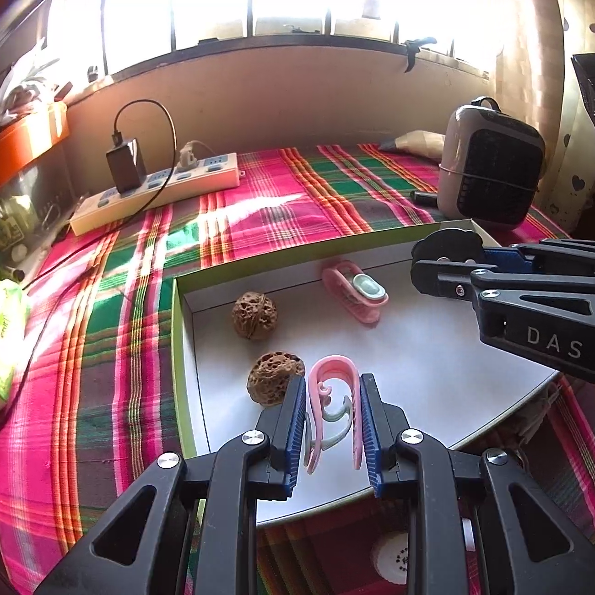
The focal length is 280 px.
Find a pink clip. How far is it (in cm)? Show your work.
Location: (338, 278)
Endpoints: (329, 266), (379, 313)
Span in pixels = √((379 − 329)² + (313 − 266)²) = 69 px
Real span ≈ 4.6 cm
Distance from the camera = focal length × real span / span in pixels = 280 × 4.6 / 69 = 18.7 cm
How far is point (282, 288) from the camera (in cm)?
19.6
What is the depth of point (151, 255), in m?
0.23
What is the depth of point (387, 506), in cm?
11.2
